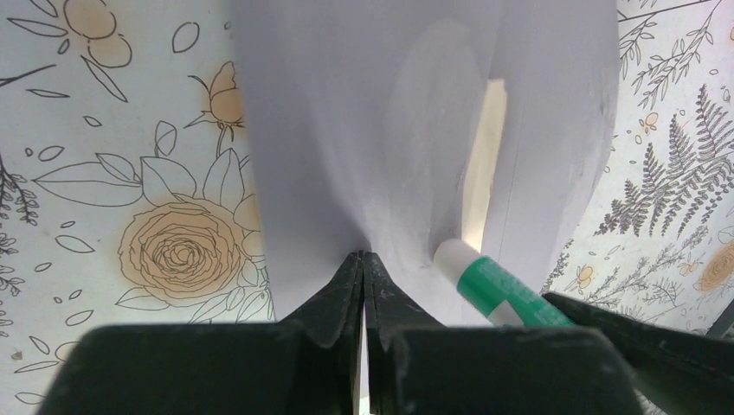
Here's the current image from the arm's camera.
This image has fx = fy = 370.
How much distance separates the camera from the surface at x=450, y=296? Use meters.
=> The depth is 0.18 m.
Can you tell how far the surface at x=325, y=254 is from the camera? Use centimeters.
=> 15 cm.
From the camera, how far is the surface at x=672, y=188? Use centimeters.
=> Maybe 22 cm.
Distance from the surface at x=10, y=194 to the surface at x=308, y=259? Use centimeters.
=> The distance is about 9 cm.
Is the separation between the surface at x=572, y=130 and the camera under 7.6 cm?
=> No
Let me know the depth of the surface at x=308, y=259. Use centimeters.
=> The camera is 14 cm from the surface at x=308, y=259.
